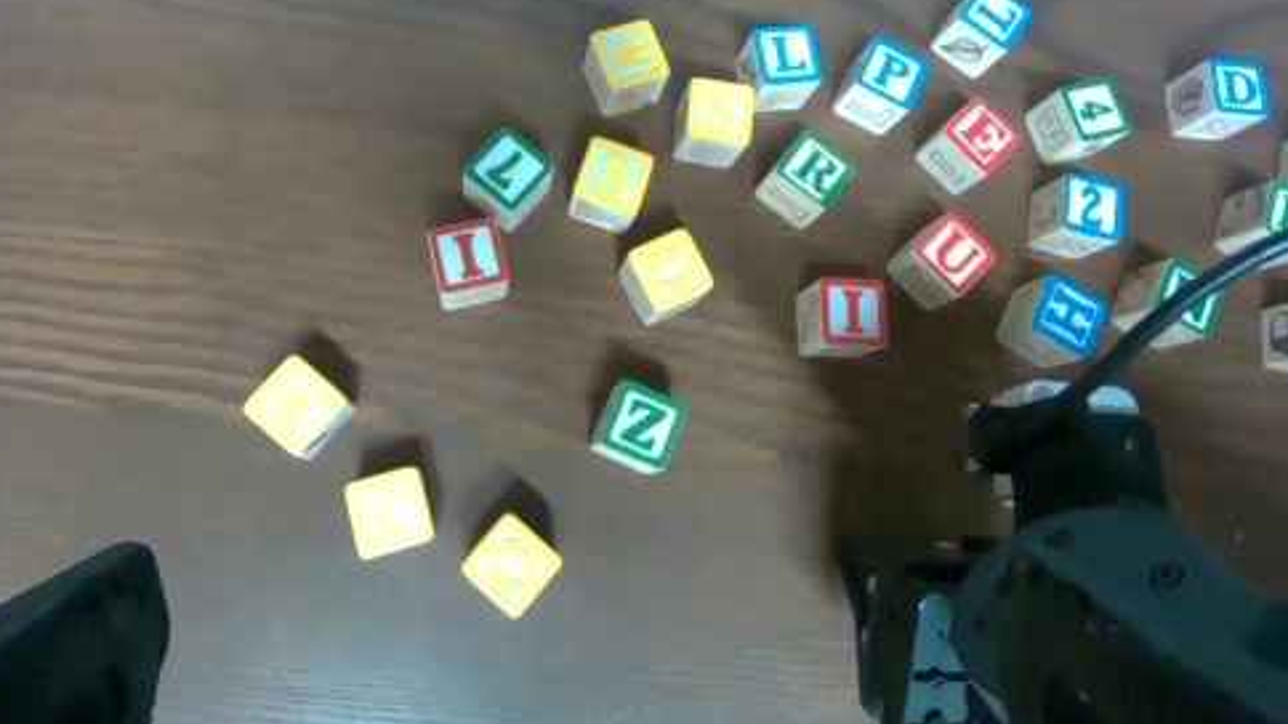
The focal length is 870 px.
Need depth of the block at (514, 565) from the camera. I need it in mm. Looks like 343 mm.
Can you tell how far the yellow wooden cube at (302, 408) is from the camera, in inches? Estimated at 13.7 in.
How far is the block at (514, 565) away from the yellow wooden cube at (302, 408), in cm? It's about 10.6 cm.
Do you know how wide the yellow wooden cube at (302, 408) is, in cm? Looks like 3.5 cm.
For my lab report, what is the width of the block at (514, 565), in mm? Best guess: 29 mm.
